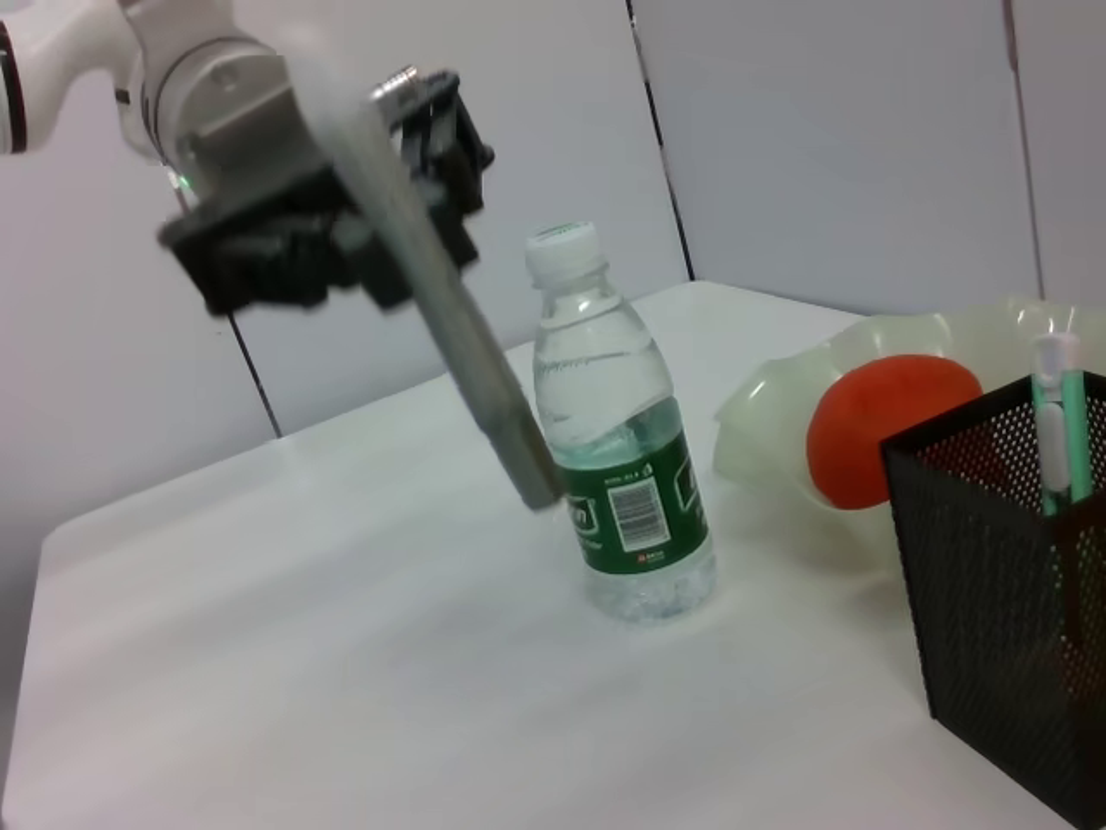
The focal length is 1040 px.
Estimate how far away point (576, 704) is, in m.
0.431
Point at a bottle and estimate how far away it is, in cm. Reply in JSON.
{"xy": [621, 469], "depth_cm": 43.6}
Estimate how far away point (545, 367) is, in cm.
43.7
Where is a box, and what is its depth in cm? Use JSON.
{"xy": [1003, 607], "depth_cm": 30.1}
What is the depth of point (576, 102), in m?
0.911
